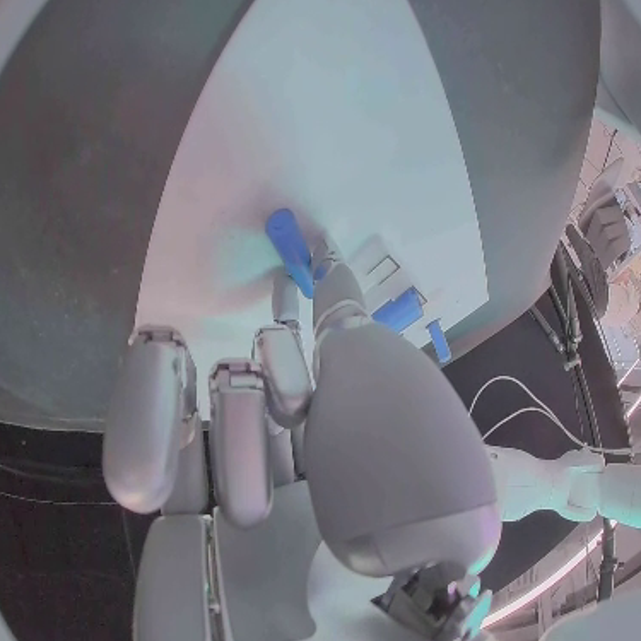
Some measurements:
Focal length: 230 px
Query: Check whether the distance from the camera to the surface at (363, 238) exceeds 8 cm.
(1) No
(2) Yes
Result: (2)
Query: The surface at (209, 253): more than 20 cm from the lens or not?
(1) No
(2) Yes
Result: (1)
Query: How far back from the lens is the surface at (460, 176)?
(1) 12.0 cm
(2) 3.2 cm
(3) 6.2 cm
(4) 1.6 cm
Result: (1)
